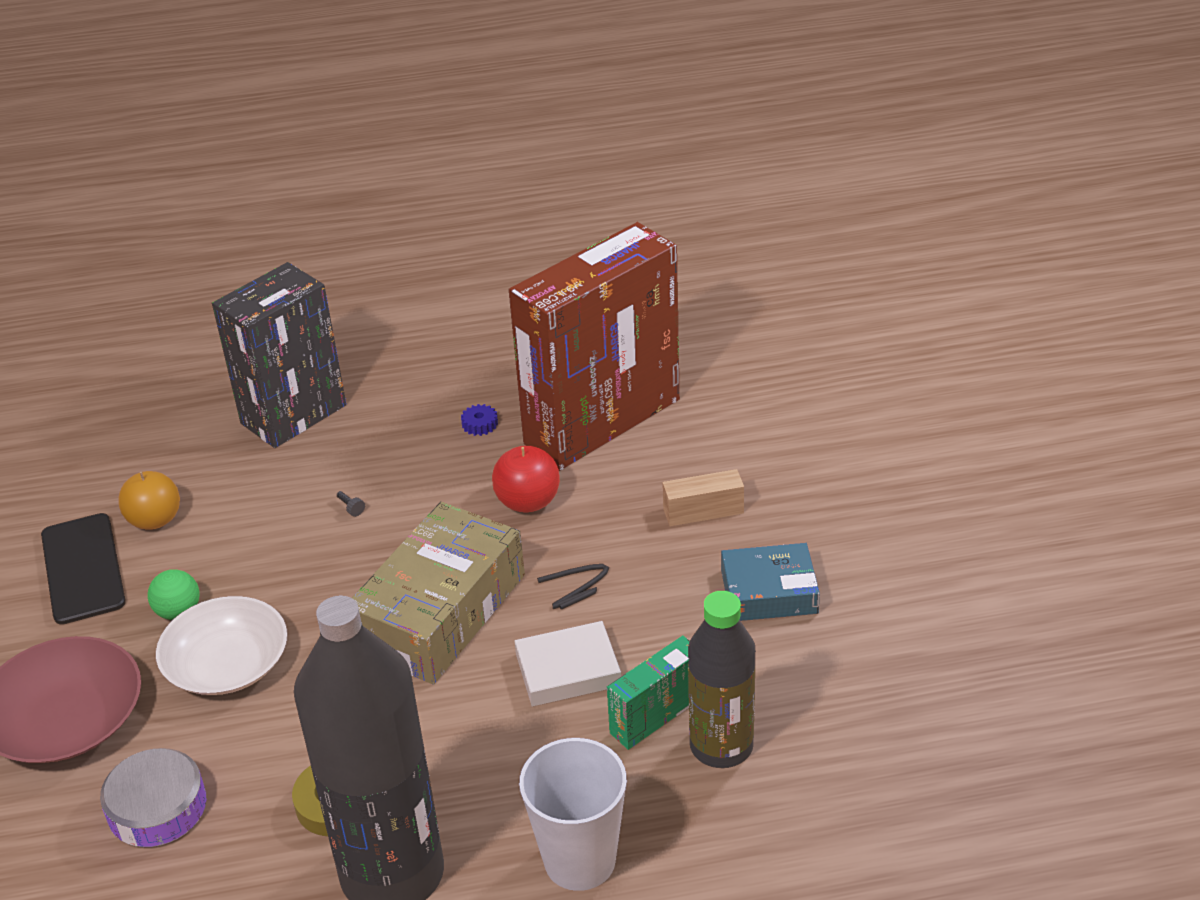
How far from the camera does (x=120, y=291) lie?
2071mm

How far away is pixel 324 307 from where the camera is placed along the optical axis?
179.0 centimetres

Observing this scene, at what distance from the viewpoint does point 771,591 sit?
1597mm

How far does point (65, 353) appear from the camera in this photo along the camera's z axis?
198.0 centimetres

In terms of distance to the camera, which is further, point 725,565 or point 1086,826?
point 725,565

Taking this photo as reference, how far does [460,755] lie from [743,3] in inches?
58.13

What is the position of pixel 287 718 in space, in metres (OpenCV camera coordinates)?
(-0.285, 0.245, 1.543)

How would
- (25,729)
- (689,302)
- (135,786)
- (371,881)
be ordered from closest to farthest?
(371,881) < (135,786) < (25,729) < (689,302)

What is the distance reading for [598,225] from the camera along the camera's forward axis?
2.13 metres

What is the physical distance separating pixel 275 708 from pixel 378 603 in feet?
0.44

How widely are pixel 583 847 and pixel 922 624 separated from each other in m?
0.43

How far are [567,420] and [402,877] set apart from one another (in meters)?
0.56

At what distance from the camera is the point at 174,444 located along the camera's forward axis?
6.054ft

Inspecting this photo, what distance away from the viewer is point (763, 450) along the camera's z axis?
1.79 metres

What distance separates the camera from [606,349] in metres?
1.74

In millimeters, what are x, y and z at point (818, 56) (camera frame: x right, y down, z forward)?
(315, -567, 2442)

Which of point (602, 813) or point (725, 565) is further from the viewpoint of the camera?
point (725, 565)
